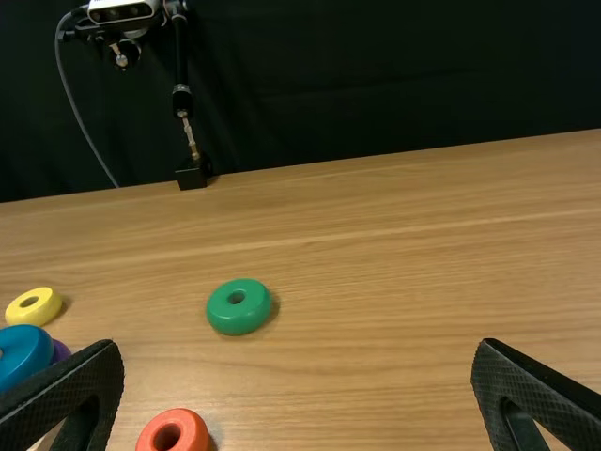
Please determine whether the point at (343, 247) is closer to the camera than the point at (221, 302).
nope
Determine the distance from the point at (343, 247) to the point at (151, 388).
approximately 0.226 m
How far away from the viewer does the point at (439, 139) sit?
approximately 0.682 m
Estimate the true distance between the point at (439, 139) and the point at (92, 426).
approximately 0.710 m
What's the z-distance of the point at (518, 396) from the camera?
approximately 0.075 m
I want to know how far the point at (92, 426) is from the camera.
approximately 0.083 m
